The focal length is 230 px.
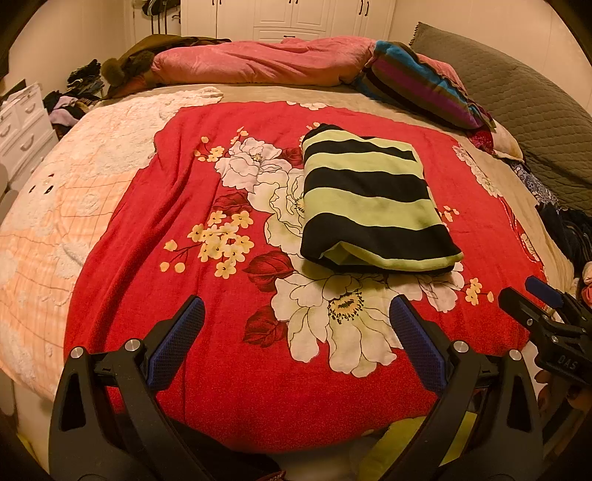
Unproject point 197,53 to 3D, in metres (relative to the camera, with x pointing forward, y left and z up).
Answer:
(0.652, 0.407, 0.754)

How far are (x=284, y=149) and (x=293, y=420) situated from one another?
1.362 ft

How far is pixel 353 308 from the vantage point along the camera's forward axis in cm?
23.2

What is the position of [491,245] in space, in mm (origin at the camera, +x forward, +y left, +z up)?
(310, -366, -18)

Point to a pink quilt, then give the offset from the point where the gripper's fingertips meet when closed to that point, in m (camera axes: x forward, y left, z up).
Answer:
(259, 63), offset (0.527, 0.134, 0.671)

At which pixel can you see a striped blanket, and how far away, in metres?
(418,78), 0.575 metres

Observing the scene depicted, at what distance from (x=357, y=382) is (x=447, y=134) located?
872 mm

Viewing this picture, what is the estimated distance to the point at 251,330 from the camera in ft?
0.688

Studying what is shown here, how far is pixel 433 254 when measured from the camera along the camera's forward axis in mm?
236

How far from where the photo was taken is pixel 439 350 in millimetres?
64

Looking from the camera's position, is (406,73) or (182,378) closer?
(182,378)

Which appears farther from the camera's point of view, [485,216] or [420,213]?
[485,216]

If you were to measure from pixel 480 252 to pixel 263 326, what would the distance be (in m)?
0.363

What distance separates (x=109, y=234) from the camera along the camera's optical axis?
0.241m

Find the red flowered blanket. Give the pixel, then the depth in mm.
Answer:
[155, 229], 252 mm

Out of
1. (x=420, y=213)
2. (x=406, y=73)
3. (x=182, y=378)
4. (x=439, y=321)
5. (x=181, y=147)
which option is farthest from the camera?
(x=406, y=73)

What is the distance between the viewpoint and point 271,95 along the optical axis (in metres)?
0.636

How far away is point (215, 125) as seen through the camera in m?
0.430

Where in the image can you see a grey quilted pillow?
(518, 93)

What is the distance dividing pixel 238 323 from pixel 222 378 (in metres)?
0.059

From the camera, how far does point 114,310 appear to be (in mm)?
183
